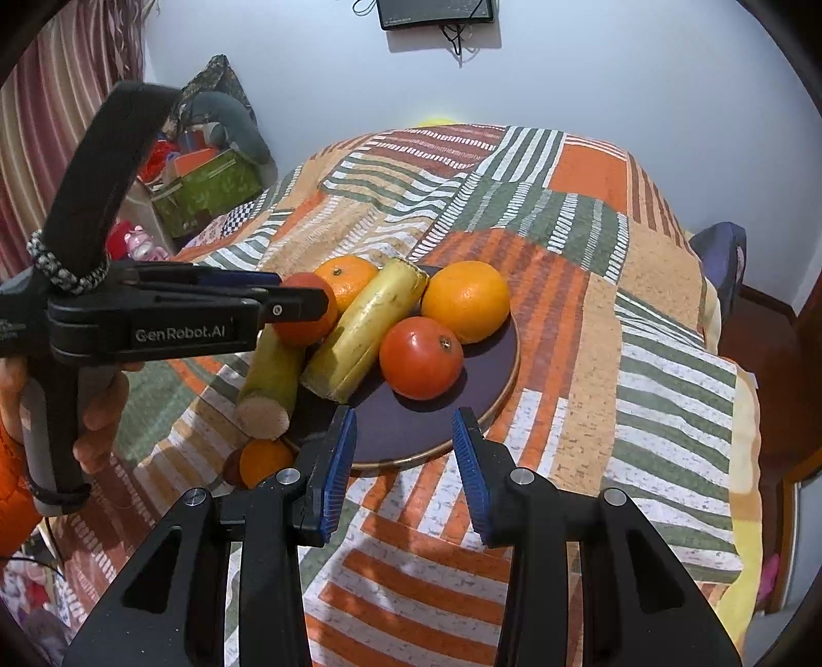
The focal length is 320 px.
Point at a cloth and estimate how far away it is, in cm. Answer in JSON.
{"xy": [623, 397], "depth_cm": 16.9}
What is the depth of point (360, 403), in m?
0.206
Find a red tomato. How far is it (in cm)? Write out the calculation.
Pixel: (421, 355)
Edge pixels: (384, 338), (456, 380)
Size in the image = √((456 − 384)² + (380 − 338)²) = 83 px
Real size ≈ 4.8 cm
Distance from the camera = focal length × real size ÷ size in the image = 320 × 4.8 ÷ 83 = 18.5 cm
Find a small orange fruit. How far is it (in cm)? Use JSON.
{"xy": [466, 297], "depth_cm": 19.5}
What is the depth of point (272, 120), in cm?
114.2
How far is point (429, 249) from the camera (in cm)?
32.0
